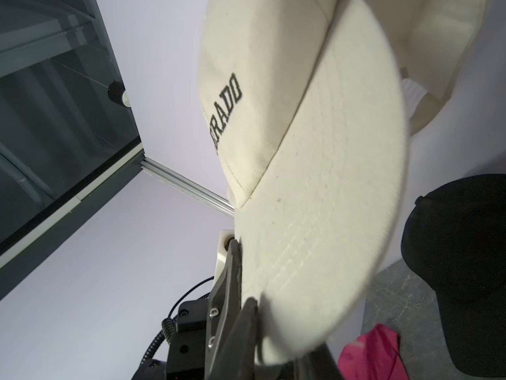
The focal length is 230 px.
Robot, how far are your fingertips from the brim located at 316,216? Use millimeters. 49 mm.
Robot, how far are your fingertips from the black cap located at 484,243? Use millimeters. 316 mm.
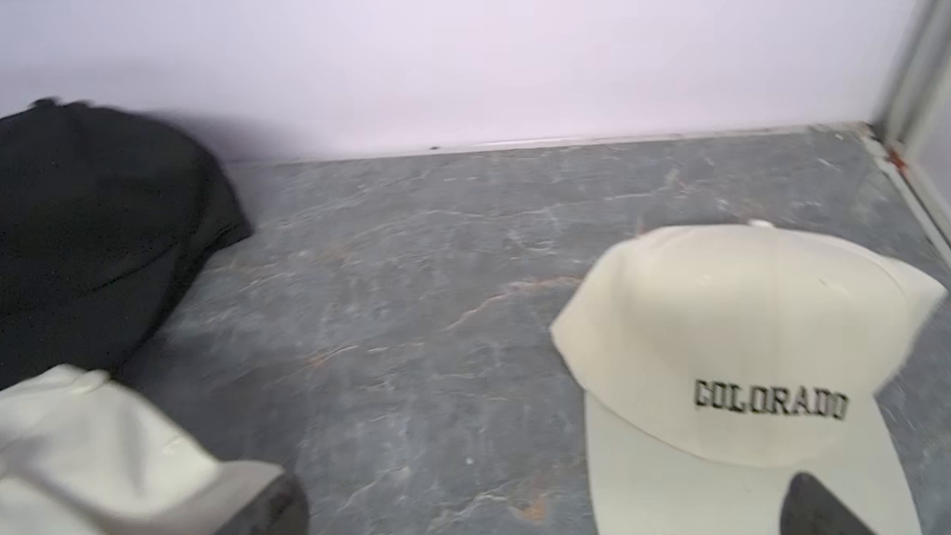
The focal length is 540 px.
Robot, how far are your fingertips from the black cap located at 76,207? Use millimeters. 412 mm.
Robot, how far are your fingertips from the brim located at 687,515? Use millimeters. 248 mm.
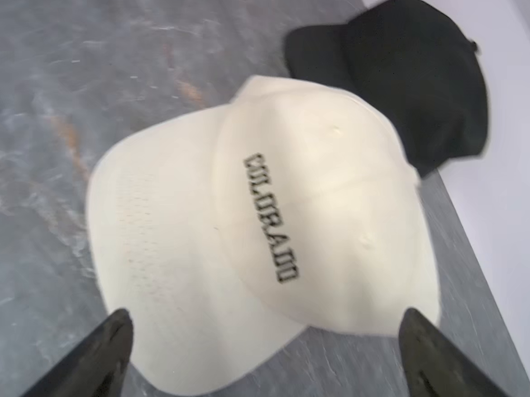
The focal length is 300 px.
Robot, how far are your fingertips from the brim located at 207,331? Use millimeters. 130 mm.
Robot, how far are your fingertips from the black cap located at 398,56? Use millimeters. 305 mm.
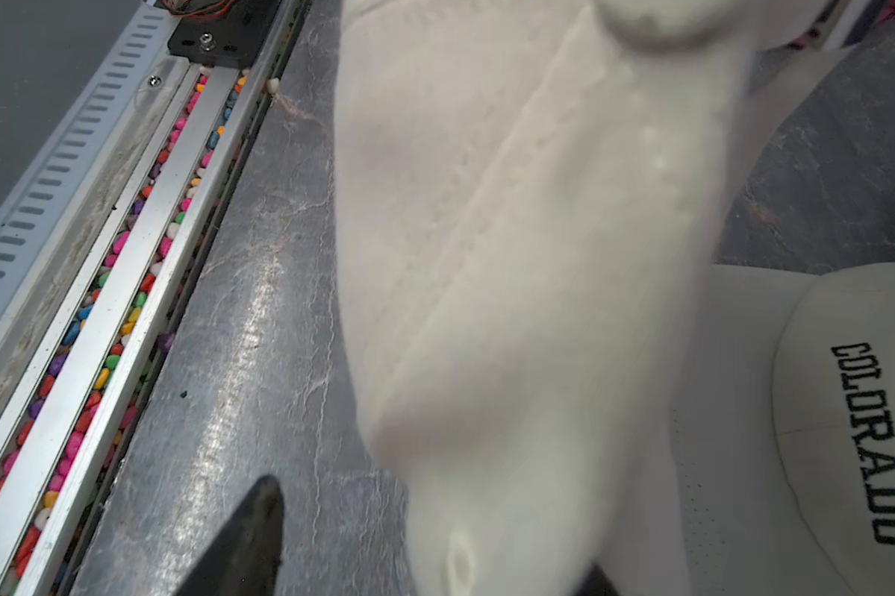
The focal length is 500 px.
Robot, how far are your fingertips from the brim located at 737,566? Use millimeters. 224 mm.
